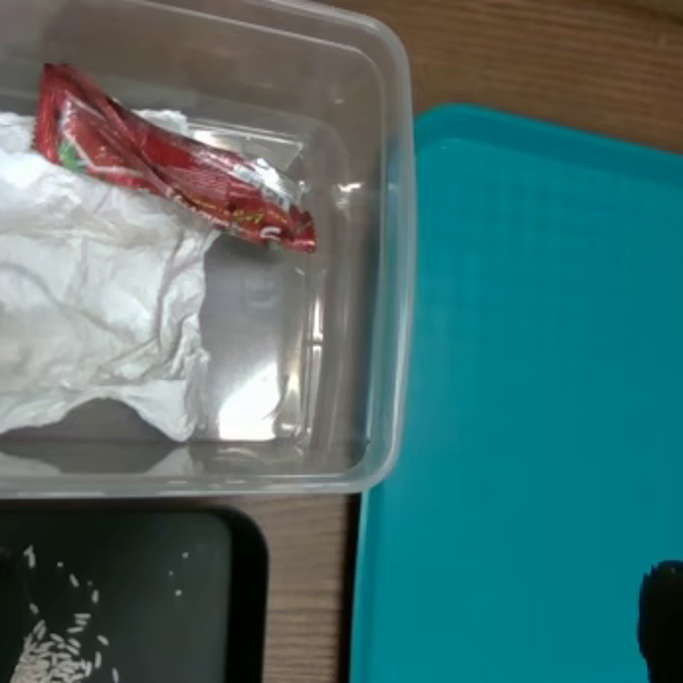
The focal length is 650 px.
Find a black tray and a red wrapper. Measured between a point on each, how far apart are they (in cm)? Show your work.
Black tray: at (196, 592), depth ~ 31.4 cm
Red wrapper: at (167, 161), depth ~ 29.3 cm
Offset across the image ~ 20.5 cm
Depth offset = 31.4 - 29.3 = 2.1 cm
Straight-line distance = sqrt(offset across the image**2 + depth offset**2) = sqrt(20.5**2 + 2.1**2) = 20.6 cm
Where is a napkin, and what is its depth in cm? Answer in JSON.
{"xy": [40, 297], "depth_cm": 27.5}
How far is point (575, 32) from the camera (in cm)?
41.3
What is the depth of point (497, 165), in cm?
38.4
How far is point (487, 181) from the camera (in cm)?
38.1
